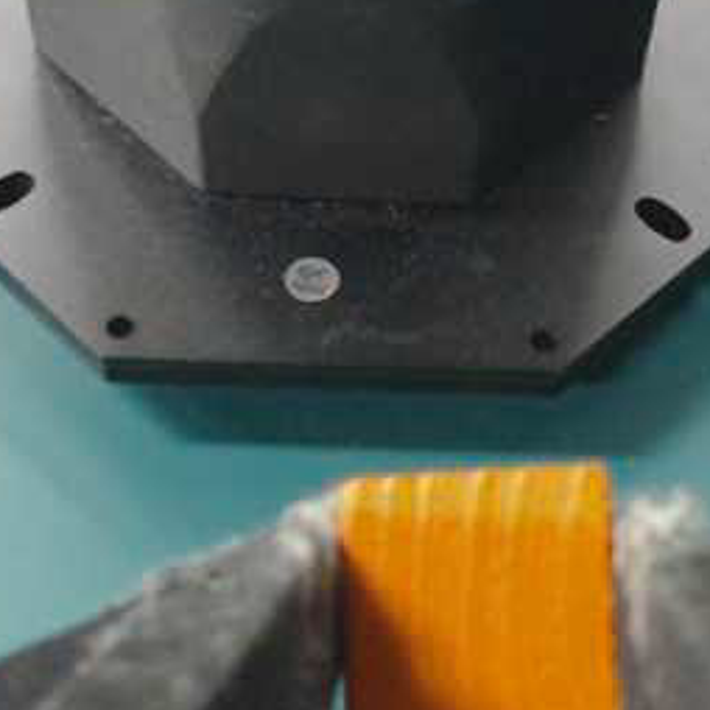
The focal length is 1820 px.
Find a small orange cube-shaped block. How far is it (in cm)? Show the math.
Position in the image: (476, 602)
Endpoints: (342, 614), (616, 601)
Apparent size = √((616 - 342)² + (614 - 601)²) = 274 px
Actual size ≈ 2.2 cm
Distance = focal length · actual size / apparent size = 1820 · 2.2 / 274 = 14.6 cm
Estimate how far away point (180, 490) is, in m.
0.336
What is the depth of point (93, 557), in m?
0.327
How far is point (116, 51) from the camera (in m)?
0.338
